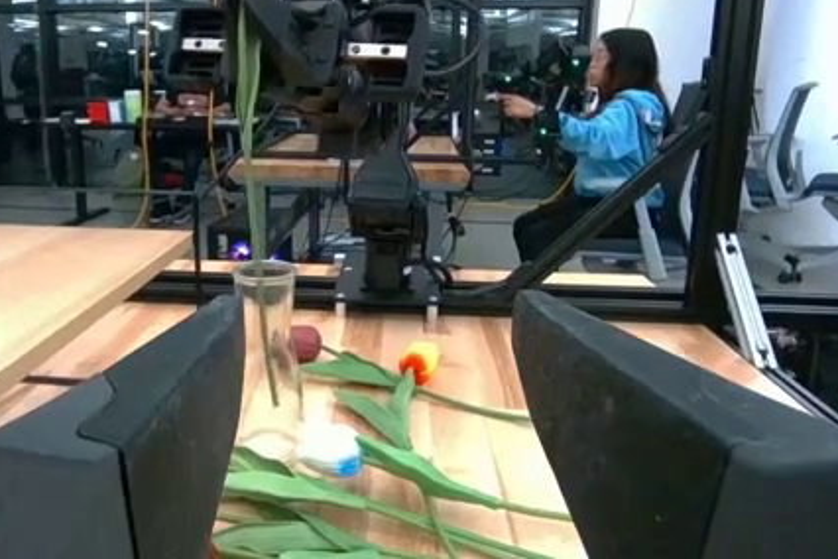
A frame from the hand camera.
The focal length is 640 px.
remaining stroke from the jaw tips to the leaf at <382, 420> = 32.5 centimeters
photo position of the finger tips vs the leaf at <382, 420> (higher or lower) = higher
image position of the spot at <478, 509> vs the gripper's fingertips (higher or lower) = lower
